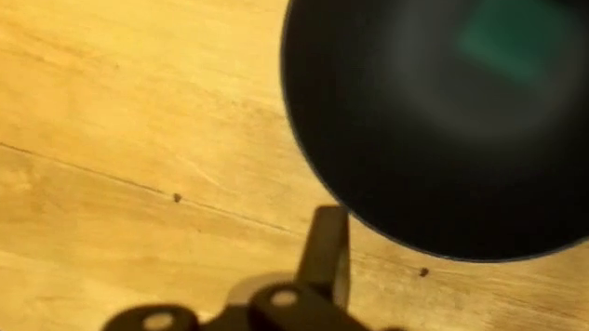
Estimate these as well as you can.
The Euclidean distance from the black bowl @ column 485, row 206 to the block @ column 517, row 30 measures 8.7 cm.
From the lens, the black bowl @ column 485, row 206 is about 32.8 cm away.
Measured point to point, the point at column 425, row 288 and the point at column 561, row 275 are 7.8 cm apart.
